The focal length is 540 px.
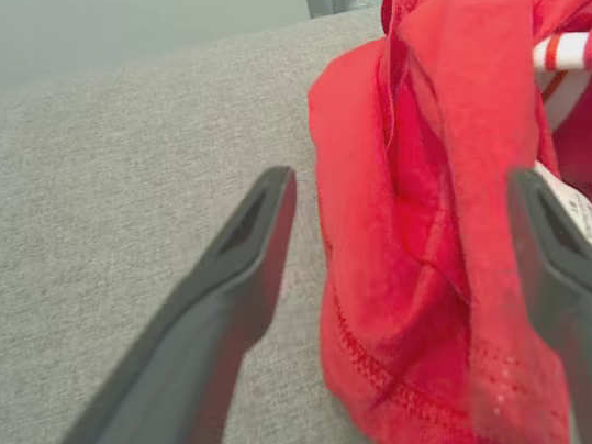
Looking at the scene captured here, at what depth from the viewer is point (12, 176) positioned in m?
0.280

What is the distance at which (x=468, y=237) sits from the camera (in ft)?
0.421

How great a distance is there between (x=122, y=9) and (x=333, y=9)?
256mm

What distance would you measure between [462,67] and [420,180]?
4.8 cm

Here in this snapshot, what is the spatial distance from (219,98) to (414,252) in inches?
6.83

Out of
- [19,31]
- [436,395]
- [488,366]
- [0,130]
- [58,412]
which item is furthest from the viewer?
[19,31]

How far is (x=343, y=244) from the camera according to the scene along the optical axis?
0.177m

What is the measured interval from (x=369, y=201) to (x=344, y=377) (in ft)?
0.187

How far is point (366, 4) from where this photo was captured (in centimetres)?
69.3

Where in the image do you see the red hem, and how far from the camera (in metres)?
[439, 372], 0.158 metres

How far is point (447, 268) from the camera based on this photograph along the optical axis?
0.505ft

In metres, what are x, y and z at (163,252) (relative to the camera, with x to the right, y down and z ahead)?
(-0.050, 0.011, 0.222)

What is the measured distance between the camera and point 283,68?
319 millimetres

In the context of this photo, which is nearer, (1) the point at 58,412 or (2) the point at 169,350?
(2) the point at 169,350

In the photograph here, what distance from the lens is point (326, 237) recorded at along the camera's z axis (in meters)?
0.194

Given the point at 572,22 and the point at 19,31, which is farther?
the point at 19,31

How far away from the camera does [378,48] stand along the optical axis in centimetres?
22.8

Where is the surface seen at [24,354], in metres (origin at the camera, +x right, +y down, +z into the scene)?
(-0.090, 0.043, 0.201)
